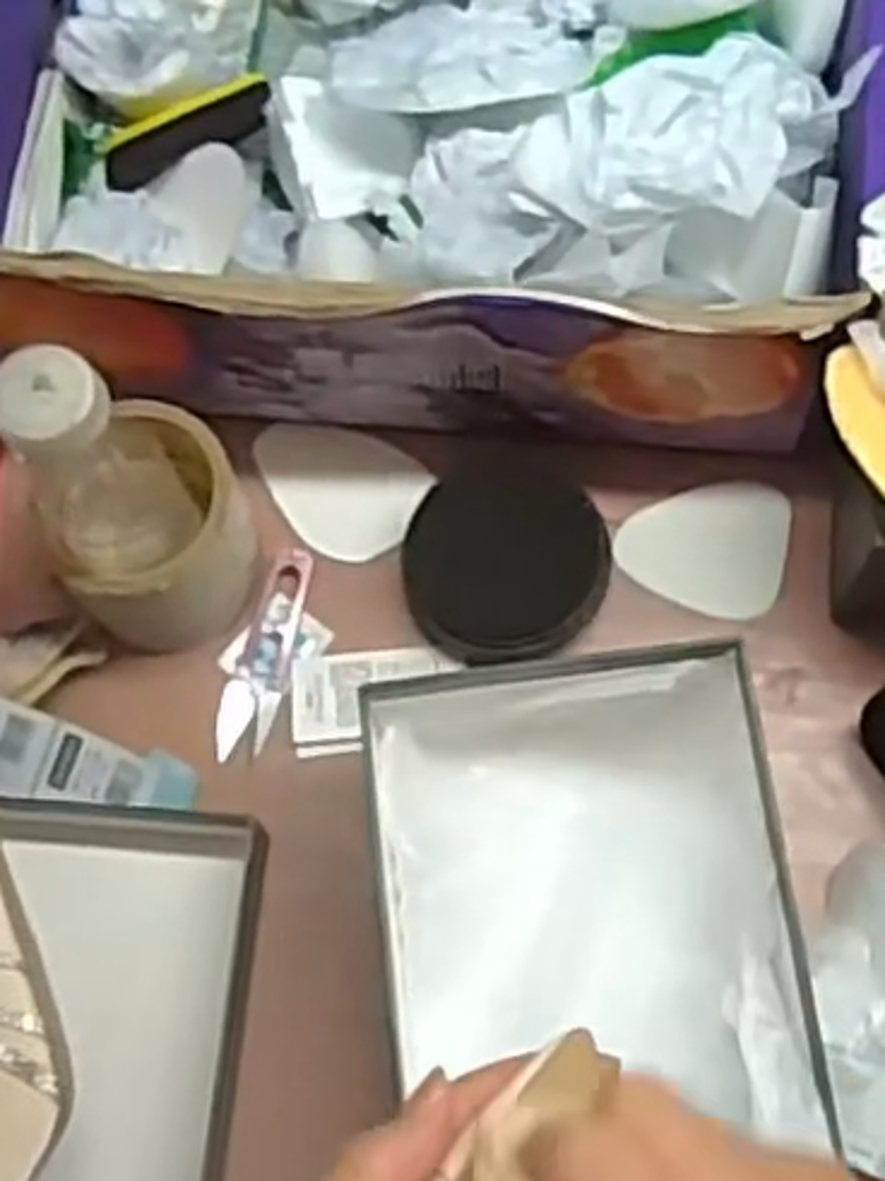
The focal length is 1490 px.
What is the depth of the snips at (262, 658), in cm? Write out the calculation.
Edges: (311, 564), (214, 757)
True span ≈ 10.0 cm
Apparent span = √((311 - 214)² + (757 - 564)²) = 216 px
Distance from the camera = focal length · true span / apparent span = 1490 · 10.0 / 216 = 69.0 cm
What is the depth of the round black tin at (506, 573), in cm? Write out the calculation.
Edges: (505, 453), (505, 666)
True span ≈ 9.8 cm
Apparent span = 666 - 453 = 213 px
Distance from the camera = focal length · true span / apparent span = 1490 · 9.8 / 213 = 68.6 cm
